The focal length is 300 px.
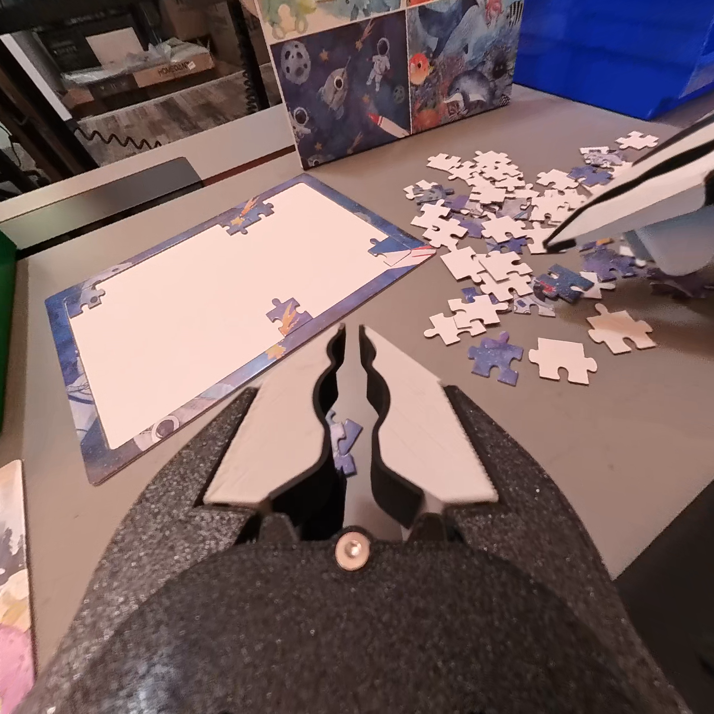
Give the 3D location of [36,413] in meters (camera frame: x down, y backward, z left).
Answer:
(0.041, -0.216, 0.231)

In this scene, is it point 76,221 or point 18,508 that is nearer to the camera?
point 18,508

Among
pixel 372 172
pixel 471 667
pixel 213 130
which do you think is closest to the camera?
pixel 471 667

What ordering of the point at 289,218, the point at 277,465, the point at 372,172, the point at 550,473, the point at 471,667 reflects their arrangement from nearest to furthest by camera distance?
the point at 471,667 < the point at 277,465 < the point at 550,473 < the point at 289,218 < the point at 372,172

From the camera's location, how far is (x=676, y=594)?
11.8 centimetres

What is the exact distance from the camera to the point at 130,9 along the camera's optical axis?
276.5 cm

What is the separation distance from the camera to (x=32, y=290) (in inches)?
11.67

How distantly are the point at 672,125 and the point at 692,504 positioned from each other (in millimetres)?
427

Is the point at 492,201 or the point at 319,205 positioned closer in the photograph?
the point at 492,201

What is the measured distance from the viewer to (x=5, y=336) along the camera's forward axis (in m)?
0.258

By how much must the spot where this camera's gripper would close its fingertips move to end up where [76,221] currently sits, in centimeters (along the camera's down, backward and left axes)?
(-14.9, -20.9, 33.9)

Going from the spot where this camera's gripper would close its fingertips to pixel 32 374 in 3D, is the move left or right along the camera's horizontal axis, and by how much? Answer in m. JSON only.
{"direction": "left", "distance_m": 0.257}

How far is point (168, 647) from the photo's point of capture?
0.041m

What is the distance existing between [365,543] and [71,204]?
547mm

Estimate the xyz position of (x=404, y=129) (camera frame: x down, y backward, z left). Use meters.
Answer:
(-0.290, -0.382, -0.061)

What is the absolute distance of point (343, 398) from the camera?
198mm

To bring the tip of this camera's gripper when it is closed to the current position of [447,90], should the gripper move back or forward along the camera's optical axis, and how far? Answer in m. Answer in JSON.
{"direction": "forward", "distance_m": 0.220}

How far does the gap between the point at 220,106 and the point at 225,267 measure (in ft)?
10.329

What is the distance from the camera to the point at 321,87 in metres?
0.326

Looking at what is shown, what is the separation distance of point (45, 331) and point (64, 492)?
161 millimetres

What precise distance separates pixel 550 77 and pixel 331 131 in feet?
1.036

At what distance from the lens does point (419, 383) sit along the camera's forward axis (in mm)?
97

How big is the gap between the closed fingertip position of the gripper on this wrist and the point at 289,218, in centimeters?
22.2

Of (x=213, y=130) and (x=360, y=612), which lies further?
(x=213, y=130)

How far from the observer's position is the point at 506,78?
387 mm

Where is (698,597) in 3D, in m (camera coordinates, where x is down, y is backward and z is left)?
(0.093, -0.116, -0.132)

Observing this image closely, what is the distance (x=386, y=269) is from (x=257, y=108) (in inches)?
75.05
